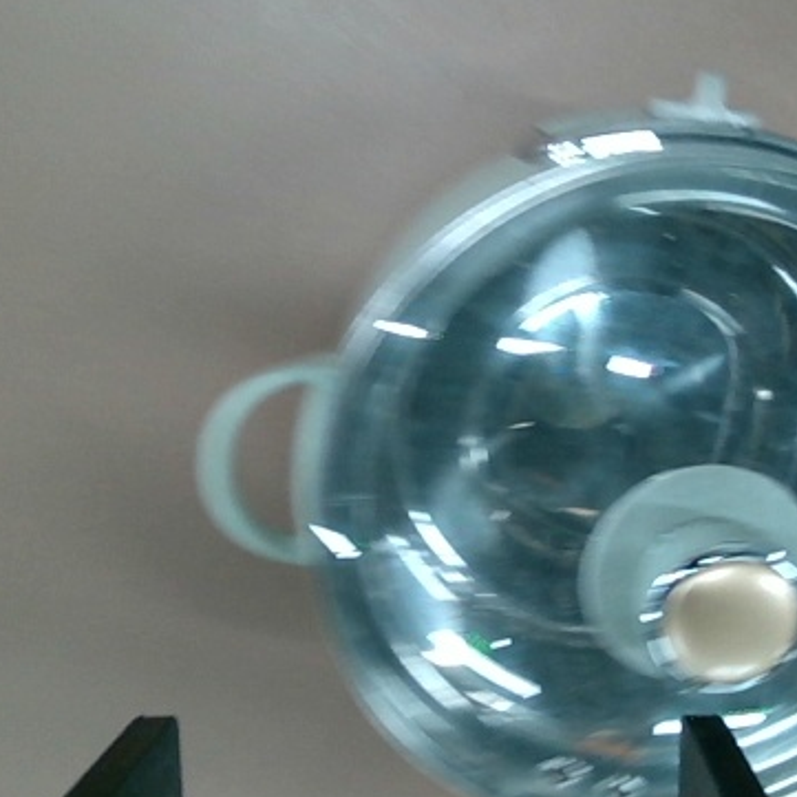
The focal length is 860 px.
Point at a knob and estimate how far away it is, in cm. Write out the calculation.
Pixel: (734, 619)
Opposite edges: (667, 648), (795, 593)
Apparent size = √((795 - 667)² + (648 - 593)²) = 139 px
Real size ≈ 3.7 cm
Depth = focal length · real size / apparent size = 860 · 3.7 / 139 = 22.9 cm
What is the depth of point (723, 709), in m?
0.305
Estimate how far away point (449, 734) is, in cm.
29.9
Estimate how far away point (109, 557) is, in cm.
42.1
